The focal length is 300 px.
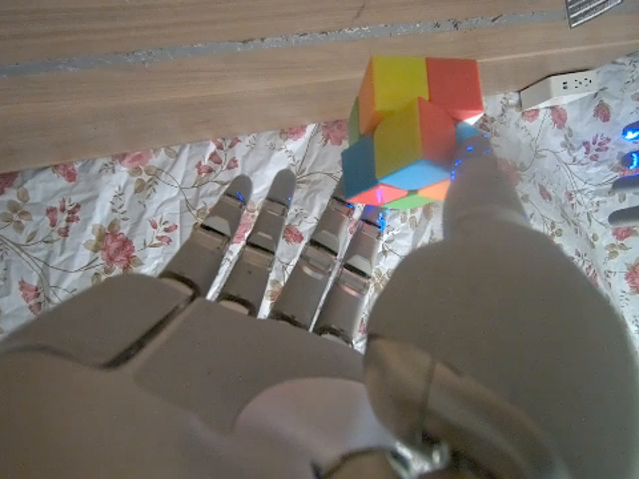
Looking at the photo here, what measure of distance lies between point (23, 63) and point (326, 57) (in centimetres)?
28.6

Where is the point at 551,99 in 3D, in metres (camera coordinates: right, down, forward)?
(0.496, -0.277, 0.663)

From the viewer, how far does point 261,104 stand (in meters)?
0.437

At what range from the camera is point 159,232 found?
0.515m

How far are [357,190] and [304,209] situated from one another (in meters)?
0.437

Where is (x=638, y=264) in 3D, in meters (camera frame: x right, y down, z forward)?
(0.779, 0.057, 0.752)

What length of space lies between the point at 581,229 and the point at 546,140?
21.1 cm

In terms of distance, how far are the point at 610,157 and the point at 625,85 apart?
15.0 centimetres

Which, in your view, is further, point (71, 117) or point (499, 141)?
point (499, 141)

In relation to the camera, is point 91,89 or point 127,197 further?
point 127,197

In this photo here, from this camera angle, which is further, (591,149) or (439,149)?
(591,149)

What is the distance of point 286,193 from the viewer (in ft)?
0.532

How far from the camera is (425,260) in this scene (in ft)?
0.200

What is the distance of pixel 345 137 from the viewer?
1.956 feet

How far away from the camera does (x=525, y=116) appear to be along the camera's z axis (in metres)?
0.719

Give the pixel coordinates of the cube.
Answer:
[414, 127]

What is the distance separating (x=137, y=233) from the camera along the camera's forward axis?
0.506 meters

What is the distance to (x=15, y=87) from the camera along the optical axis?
0.893ft
